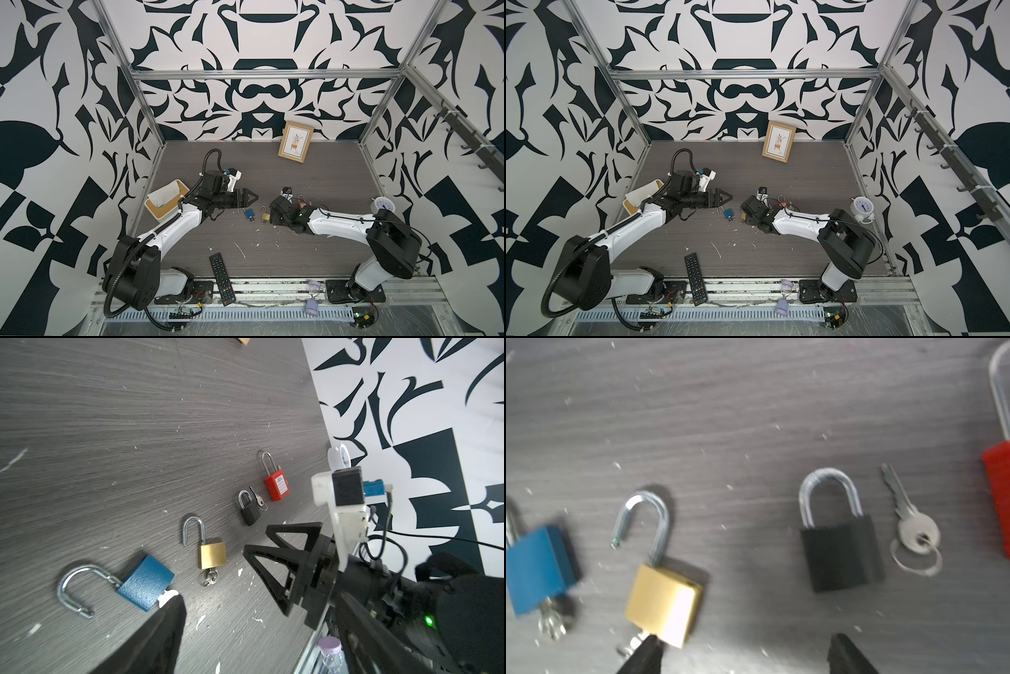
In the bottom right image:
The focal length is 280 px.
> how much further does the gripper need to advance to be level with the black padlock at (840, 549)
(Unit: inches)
Approximately 1.3 in.
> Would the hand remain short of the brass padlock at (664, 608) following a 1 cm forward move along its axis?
yes
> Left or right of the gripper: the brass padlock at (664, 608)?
My answer: left.
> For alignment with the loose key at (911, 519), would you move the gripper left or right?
For the loose key at (911, 519), it's right.
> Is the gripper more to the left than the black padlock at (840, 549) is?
yes
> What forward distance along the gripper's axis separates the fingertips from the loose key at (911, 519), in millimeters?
The loose key at (911, 519) is 44 mm ahead.
